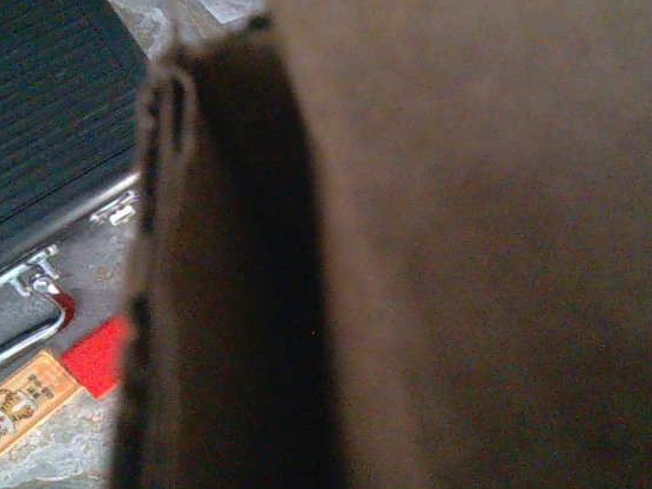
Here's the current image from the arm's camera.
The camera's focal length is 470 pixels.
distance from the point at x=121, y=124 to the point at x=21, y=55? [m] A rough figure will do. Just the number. 0.05
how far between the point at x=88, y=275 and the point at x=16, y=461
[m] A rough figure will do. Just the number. 0.11
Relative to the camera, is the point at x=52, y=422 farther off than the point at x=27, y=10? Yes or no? Yes.
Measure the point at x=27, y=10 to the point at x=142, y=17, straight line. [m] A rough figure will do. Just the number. 0.09
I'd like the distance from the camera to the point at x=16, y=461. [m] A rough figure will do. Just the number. 0.25
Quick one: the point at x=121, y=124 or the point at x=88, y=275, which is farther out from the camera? point at x=88, y=275
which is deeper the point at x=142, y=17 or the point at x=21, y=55 point at x=142, y=17
